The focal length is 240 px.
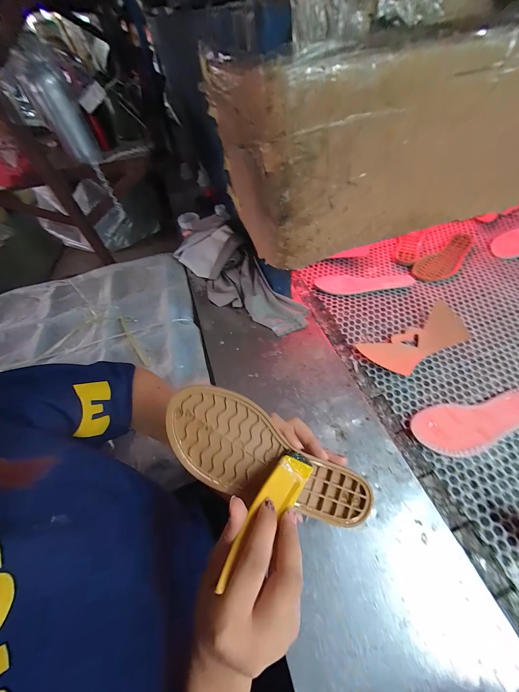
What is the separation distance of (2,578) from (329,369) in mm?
423

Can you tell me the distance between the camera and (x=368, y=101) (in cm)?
29.3

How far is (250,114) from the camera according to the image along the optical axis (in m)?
0.30

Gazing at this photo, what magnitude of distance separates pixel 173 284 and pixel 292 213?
365 millimetres

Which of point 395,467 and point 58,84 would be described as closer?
point 395,467

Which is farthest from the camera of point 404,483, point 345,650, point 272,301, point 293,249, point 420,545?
point 272,301

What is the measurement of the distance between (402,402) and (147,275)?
675mm

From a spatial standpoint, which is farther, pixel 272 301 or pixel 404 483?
pixel 272 301

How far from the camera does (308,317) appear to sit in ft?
1.67

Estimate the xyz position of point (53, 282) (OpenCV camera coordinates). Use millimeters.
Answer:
(-563, -174, 649)

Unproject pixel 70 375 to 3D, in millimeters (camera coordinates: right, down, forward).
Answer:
(-232, 36, 292)

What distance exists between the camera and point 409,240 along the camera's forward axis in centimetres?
67.7

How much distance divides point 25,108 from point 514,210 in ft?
4.18

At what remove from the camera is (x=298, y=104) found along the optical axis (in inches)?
10.96

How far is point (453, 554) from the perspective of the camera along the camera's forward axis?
0.952 ft

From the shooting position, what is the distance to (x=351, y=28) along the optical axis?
0.25 metres

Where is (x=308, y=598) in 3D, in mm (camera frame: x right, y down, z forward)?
(57, 289, 273)

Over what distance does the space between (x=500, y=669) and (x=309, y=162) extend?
2.004 feet

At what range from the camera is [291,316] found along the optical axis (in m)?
0.51

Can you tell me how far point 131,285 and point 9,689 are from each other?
651 mm

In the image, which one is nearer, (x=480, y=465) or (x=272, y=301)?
(x=480, y=465)

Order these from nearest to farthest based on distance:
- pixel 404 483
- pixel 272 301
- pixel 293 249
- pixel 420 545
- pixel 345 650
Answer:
pixel 345 650 < pixel 420 545 < pixel 404 483 < pixel 293 249 < pixel 272 301

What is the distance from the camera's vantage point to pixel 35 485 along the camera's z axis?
7.36 inches
